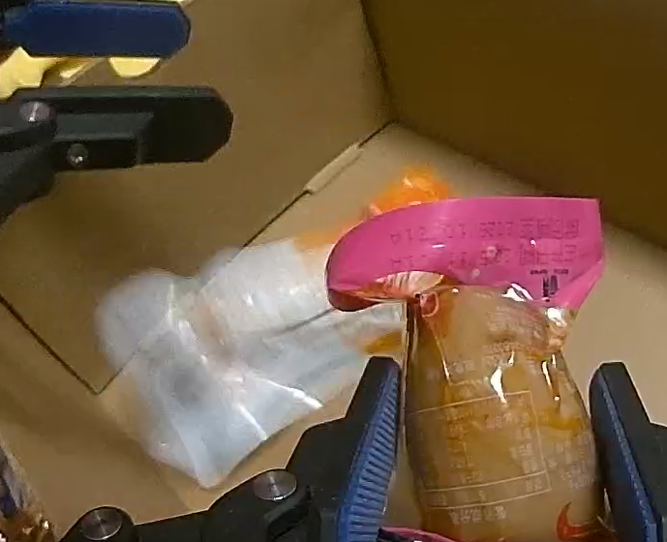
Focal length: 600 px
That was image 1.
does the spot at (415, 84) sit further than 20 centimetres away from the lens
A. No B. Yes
B
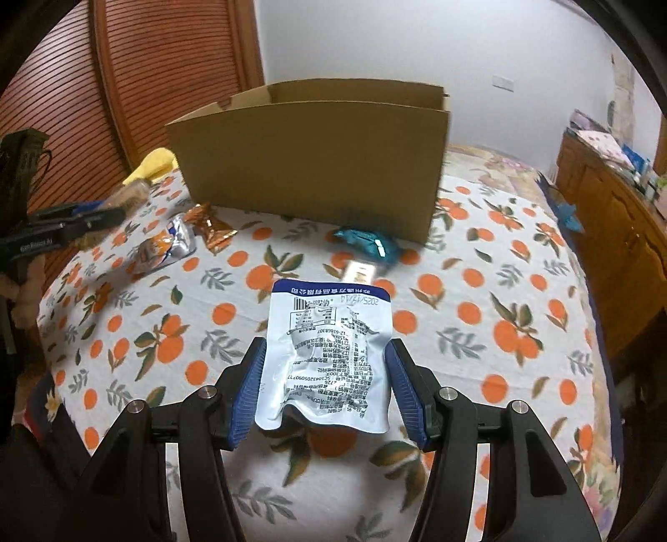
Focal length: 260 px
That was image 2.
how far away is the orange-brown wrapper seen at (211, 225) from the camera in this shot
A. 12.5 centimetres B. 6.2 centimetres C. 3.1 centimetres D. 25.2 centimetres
D
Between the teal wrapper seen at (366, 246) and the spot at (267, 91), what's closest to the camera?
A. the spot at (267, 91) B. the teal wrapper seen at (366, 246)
B
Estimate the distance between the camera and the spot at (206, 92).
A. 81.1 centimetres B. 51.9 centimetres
A
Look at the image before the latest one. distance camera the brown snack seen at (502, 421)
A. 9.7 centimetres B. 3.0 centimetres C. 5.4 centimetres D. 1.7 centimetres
A
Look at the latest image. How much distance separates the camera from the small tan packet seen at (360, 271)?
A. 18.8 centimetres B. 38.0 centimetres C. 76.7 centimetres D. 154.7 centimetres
A
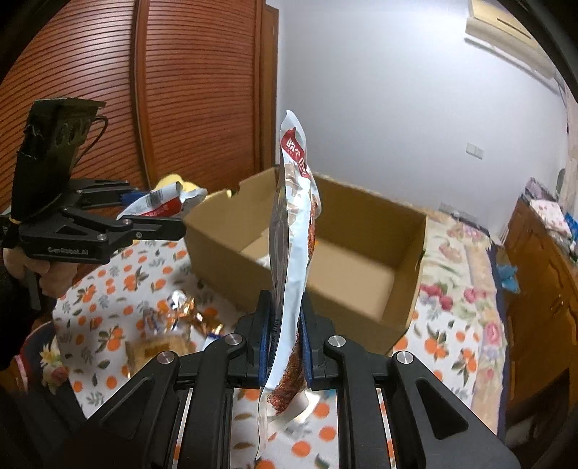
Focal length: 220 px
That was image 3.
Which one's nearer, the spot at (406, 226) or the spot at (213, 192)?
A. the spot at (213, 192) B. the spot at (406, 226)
B
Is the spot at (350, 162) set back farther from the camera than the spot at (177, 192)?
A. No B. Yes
B
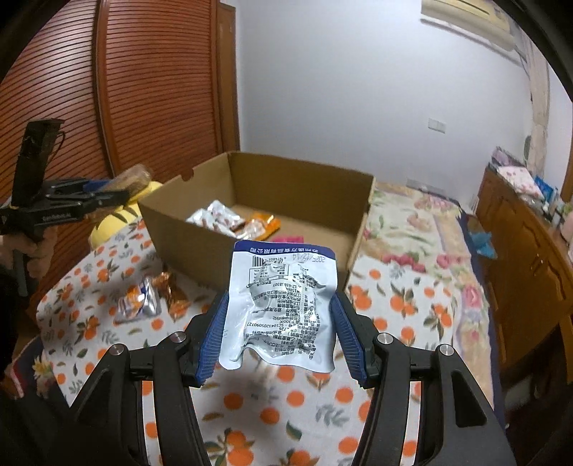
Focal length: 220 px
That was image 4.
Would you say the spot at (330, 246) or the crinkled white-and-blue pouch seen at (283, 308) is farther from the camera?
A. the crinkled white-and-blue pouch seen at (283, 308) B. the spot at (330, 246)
B
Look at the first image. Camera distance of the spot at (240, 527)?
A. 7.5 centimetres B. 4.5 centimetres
A
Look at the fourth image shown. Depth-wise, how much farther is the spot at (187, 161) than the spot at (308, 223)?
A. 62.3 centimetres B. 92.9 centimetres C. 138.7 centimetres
A
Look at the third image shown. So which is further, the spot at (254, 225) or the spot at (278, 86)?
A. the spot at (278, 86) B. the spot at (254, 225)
A
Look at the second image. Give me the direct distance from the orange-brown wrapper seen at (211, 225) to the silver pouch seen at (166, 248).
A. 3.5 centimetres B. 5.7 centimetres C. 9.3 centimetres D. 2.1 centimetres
B
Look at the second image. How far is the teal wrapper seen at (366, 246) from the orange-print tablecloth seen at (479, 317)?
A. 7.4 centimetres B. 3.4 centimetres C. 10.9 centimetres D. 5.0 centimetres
C
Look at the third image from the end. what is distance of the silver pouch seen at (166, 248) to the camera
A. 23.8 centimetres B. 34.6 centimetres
A
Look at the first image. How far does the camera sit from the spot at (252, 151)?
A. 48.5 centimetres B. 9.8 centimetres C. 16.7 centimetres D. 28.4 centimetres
D
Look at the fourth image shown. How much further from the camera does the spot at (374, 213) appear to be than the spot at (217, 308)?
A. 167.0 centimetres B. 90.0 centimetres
B
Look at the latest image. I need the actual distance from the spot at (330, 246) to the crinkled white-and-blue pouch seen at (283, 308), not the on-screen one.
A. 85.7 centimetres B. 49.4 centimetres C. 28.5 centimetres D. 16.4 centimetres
C
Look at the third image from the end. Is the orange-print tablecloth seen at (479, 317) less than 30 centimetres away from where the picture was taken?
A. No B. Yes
B
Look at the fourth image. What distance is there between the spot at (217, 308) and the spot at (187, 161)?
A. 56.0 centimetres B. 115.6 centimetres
B
